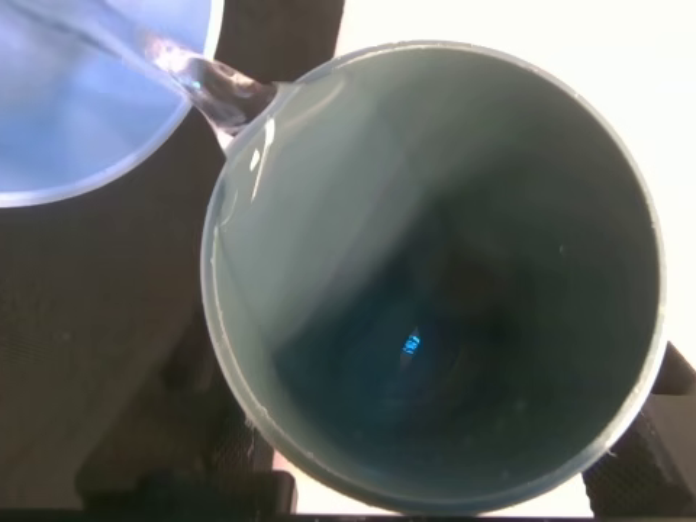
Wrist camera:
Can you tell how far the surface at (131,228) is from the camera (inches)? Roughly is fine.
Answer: I'd say 9 inches.
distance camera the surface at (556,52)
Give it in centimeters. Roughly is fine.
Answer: Roughly 34 centimeters.
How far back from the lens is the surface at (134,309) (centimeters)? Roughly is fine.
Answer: Roughly 24 centimeters.
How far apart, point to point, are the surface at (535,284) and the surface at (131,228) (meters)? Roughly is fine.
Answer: Roughly 0.19 meters.
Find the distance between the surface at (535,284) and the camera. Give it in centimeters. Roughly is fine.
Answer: Approximately 11 centimeters.
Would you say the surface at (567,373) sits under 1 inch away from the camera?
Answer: no
